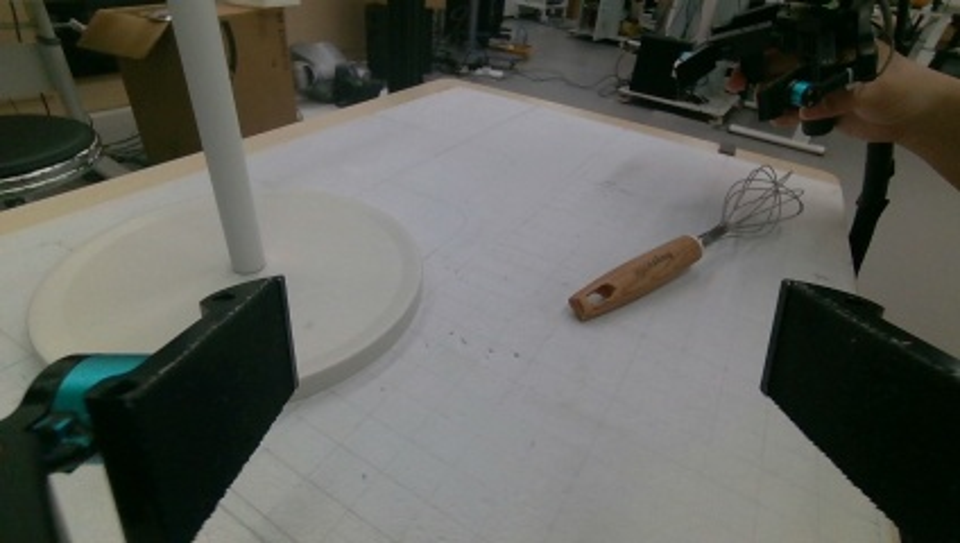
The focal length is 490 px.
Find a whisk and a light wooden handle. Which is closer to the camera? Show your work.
Whisk: pixel (761, 202), depth ≈ 50.3 cm
Light wooden handle: pixel (655, 268), depth ≈ 32.8 cm
Depths: 32.8 < 50.3
Closer to the camera: light wooden handle
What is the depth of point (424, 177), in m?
0.47
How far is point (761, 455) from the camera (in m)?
0.23
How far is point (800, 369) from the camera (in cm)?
8.8
